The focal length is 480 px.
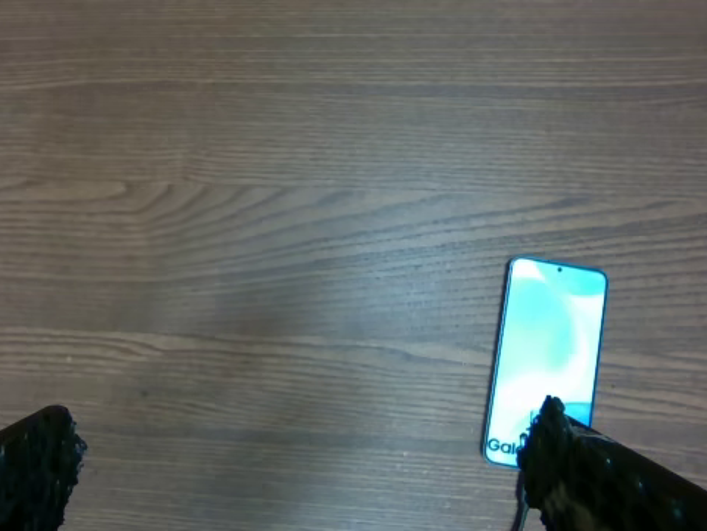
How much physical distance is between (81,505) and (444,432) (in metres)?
0.283

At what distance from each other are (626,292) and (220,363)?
0.323 m

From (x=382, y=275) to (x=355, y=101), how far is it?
14.6 centimetres

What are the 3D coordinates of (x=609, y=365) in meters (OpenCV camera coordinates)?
(0.196, 0.077, 0.385)

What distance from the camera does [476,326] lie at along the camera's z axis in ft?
1.252

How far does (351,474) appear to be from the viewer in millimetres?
362

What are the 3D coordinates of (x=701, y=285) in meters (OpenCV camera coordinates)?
(0.272, 0.016, 0.397)

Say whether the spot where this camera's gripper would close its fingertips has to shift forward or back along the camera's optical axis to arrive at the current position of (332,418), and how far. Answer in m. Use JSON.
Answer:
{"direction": "forward", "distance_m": 0.272}

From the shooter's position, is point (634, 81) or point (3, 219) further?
point (634, 81)

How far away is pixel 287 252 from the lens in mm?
379

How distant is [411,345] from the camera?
0.376m

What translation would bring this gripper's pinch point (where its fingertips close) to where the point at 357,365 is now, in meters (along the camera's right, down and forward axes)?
(0.012, 0.043, 0.278)

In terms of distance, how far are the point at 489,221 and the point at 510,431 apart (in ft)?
0.527

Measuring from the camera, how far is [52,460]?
8.2 centimetres

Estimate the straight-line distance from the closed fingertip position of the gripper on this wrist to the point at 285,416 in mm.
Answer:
285

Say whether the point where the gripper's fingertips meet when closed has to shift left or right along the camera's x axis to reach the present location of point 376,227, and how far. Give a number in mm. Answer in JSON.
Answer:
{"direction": "right", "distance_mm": 27}

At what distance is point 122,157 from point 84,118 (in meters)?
0.049

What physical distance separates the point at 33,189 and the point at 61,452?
370 millimetres

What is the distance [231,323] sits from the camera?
0.370 meters

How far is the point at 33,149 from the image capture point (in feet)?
1.236

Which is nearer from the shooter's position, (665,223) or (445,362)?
(445,362)

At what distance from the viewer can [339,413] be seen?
1.204ft

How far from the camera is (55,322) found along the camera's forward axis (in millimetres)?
361

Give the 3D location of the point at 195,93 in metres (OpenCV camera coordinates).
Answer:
(-0.133, -0.144, 0.391)
